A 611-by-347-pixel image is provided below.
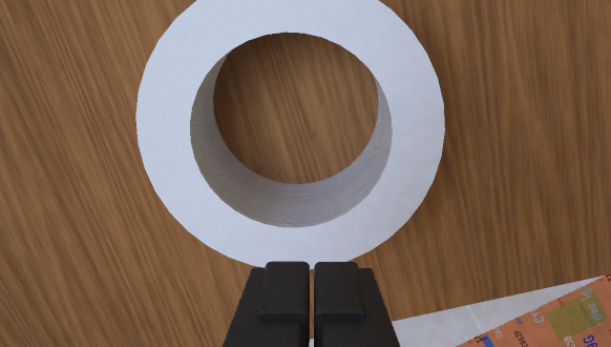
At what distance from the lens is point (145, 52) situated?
237mm

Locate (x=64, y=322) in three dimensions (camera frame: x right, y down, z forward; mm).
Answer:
(-129, 80, 288)

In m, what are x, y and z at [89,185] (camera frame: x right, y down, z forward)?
(-0.104, 0.006, 0.260)

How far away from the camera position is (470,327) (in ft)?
0.944

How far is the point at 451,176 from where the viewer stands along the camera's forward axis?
0.835ft

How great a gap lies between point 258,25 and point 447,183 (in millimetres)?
124

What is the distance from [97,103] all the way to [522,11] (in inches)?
7.64

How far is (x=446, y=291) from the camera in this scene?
0.277m

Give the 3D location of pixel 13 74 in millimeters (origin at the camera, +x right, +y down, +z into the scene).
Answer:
(-130, -44, 242)

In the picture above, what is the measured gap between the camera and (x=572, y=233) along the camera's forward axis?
0.867 ft

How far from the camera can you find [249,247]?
21.6cm

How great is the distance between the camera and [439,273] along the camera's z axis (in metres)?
0.274

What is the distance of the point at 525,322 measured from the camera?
1074 millimetres

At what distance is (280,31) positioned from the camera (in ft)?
0.611
